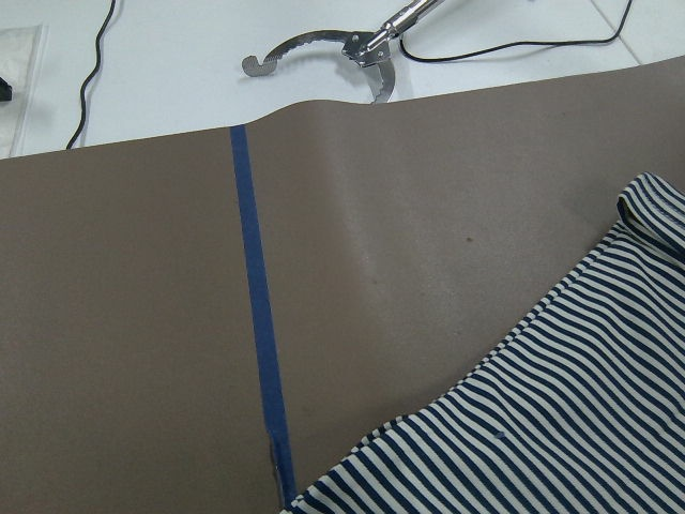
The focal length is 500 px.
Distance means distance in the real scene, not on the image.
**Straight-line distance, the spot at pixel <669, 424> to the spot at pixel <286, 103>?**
402 mm or so.

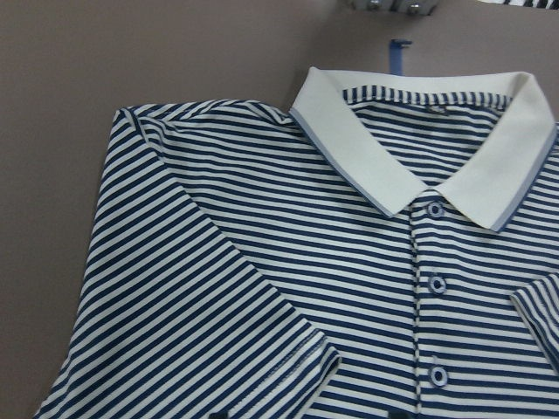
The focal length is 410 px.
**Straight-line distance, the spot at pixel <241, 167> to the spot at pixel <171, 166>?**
44 mm or so.

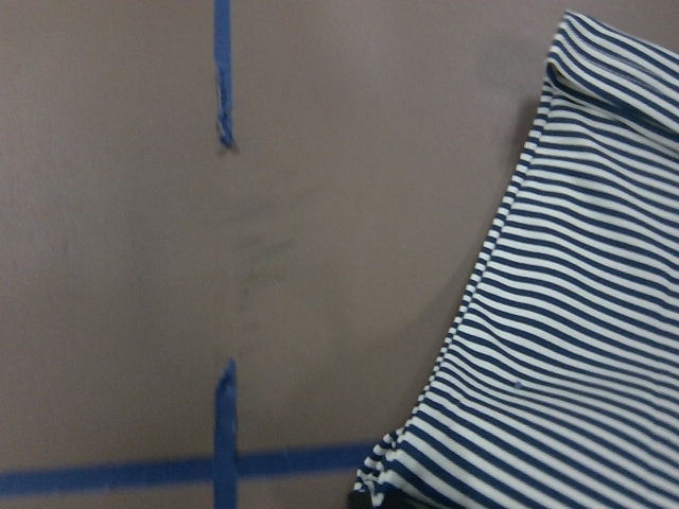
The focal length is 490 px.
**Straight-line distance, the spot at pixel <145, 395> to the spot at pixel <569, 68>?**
261 mm or so.

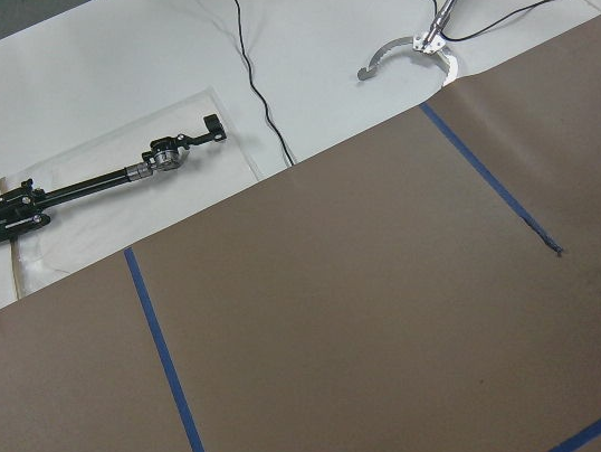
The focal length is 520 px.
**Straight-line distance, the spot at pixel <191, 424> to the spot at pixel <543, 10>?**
833 mm or so.

